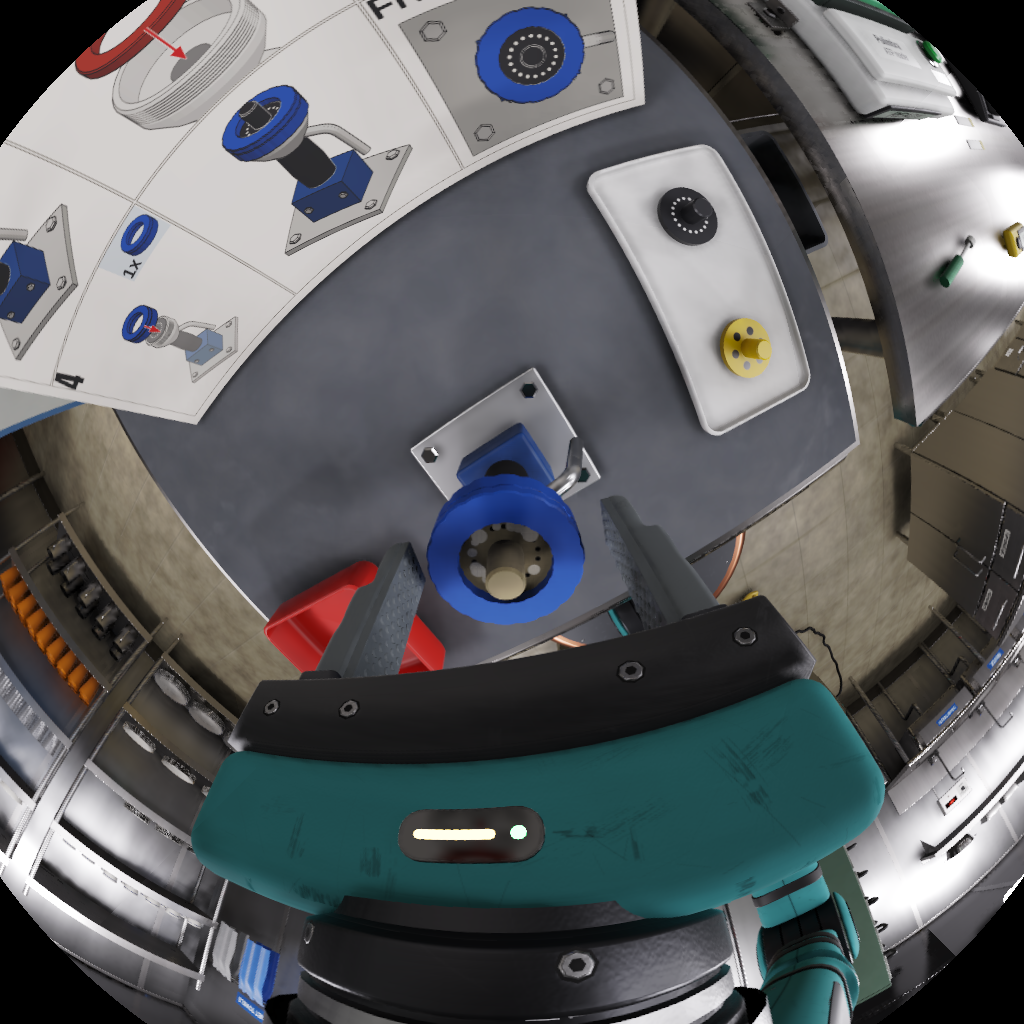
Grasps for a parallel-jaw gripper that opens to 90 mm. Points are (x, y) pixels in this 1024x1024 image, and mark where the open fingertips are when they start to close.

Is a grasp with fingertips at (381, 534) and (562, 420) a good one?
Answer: No

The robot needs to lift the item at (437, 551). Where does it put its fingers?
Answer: [[411, 539], [602, 539]]

